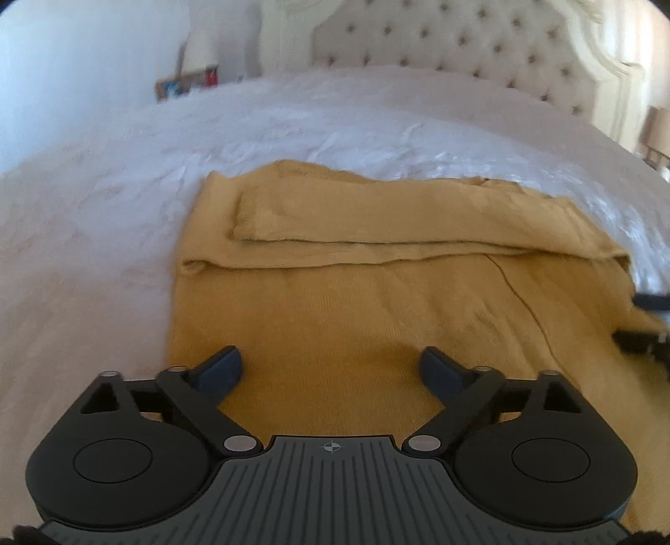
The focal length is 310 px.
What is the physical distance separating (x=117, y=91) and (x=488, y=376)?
5.552 ft

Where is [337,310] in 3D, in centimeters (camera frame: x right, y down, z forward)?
(0.4, 1.4, 15.7)

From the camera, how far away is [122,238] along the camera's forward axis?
20.9 centimetres

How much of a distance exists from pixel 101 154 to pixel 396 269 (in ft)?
1.690

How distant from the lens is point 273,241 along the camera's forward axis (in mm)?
203

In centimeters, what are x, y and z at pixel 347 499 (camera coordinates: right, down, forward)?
(0.3, 3.8, 4.6)

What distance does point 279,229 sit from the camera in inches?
8.34

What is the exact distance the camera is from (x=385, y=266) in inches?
7.35

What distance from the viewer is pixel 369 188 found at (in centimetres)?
27.0

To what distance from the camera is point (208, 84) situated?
3.796 ft

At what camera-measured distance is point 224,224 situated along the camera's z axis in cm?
21.8

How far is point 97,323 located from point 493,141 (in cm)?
66.6

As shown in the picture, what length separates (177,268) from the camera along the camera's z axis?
0.586 ft

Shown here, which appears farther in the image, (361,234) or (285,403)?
(361,234)

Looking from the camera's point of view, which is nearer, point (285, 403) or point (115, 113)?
point (285, 403)

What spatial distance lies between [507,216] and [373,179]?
13.6 cm

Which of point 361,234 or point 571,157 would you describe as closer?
point 361,234
